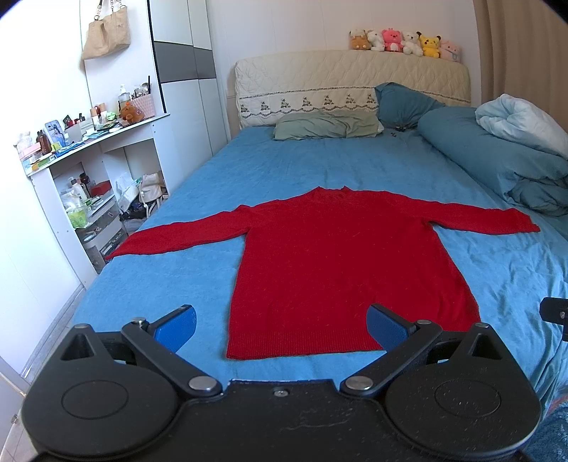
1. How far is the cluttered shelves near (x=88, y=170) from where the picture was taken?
Seen from the camera, the cluttered shelves near (x=88, y=170) lies at a depth of 1097 millimeters.
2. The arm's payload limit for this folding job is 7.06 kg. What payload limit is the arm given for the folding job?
7.06 kg
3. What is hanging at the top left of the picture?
It is a tan handbag.
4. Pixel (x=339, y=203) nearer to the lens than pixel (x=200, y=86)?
yep
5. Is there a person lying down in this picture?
No, nobody is there.
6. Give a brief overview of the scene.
A bedroom is seen from the foot of a bed, with a long-sleeved garment spread out flat in the middle of the mattress. White furniture holding assorted small items stands on the left, and two dark gripper parts reach in from the bottom edge.
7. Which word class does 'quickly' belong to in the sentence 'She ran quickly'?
Adverb
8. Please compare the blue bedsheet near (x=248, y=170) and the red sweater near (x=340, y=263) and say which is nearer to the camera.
Looking at the blue bedsheet near (x=248, y=170) and the red sweater near (x=340, y=263), what sits nearer the lens is the red sweater.
